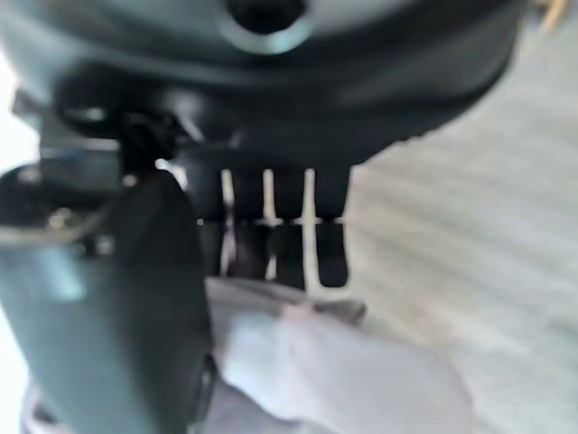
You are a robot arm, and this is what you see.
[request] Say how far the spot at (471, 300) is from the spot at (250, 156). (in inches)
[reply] Roughly 23.9 in in a straight line.
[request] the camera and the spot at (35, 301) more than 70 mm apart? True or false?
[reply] false
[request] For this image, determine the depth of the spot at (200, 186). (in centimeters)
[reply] The spot at (200, 186) sits about 10.0 cm away.
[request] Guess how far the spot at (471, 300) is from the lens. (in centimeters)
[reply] I'd estimate 53.0 cm.
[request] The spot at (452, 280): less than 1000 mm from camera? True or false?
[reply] true
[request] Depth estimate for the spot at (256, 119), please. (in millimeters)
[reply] Maybe 62 mm.
